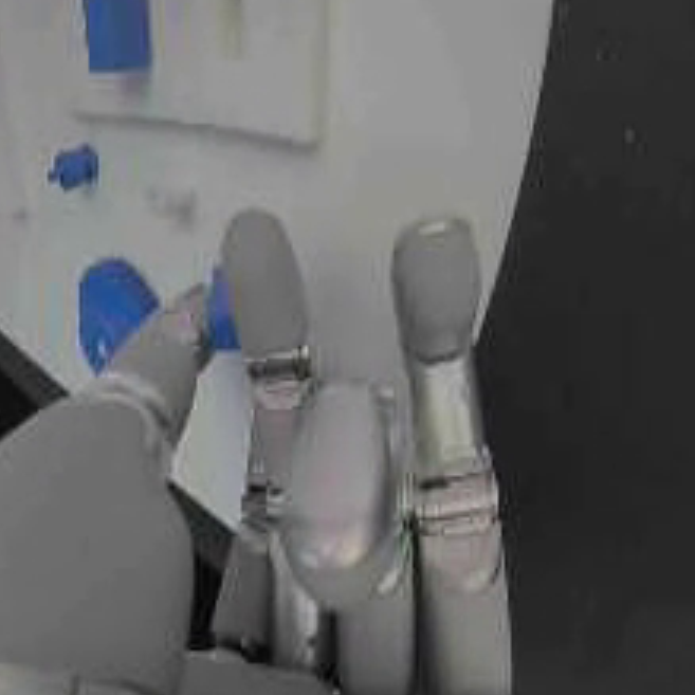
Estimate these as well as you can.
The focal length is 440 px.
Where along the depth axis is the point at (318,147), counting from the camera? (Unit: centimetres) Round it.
The point at (318,147) sits 11cm from the camera.
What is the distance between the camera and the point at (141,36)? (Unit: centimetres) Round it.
From where the picture was taken, the point at (141,36) is about 10cm away.
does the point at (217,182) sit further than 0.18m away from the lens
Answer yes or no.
No.
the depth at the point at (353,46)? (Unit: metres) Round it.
The z-distance from the camera to the point at (353,46) is 0.10m.
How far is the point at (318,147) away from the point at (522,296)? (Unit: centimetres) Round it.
The distance from the point at (318,147) to the point at (522,296) is 6cm.
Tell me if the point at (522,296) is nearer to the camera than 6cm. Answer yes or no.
No.
